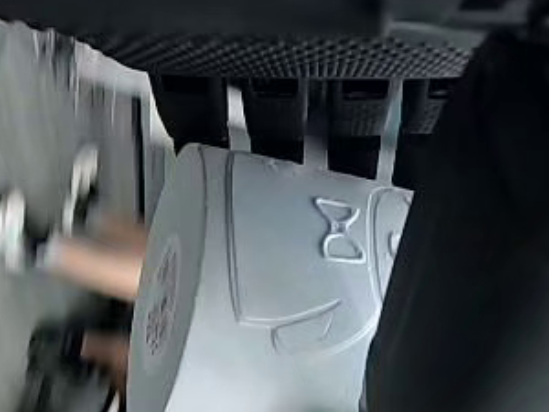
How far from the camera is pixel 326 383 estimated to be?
0.096m

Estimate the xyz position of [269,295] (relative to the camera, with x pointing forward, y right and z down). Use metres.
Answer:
(0.098, -0.001, 0.016)

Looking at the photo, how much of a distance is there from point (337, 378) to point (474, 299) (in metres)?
0.051

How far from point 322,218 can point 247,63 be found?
3.3 cm

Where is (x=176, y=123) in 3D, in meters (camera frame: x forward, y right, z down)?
(0.131, -0.023, -0.019)

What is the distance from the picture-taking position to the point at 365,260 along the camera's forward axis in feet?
0.335

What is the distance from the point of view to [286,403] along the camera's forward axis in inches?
3.80

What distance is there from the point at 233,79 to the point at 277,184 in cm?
2.4

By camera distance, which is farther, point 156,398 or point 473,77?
point 156,398

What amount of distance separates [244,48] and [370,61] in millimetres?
19

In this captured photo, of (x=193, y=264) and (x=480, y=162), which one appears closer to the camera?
(x=480, y=162)

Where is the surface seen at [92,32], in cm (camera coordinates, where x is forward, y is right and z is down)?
(6.4, -2.0, -1.9)

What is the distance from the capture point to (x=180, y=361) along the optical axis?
0.097 meters

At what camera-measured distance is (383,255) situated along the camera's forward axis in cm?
10.4

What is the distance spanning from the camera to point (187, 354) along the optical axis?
0.096m

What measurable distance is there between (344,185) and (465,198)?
0.060 m

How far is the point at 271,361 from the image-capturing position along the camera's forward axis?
96 mm

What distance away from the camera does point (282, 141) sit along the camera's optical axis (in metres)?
0.132

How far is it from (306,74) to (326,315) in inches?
1.67

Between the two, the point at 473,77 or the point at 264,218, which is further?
the point at 264,218

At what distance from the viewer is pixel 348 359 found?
0.096 m
